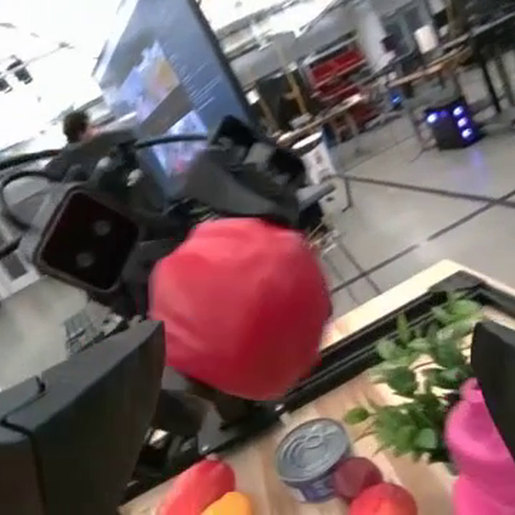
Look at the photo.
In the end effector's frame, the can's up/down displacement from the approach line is 0.305 metres down.
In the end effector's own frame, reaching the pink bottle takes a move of 0.089 metres to the right, 0.119 metres down and 0.068 metres forward.
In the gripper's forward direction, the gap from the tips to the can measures 0.297 metres.
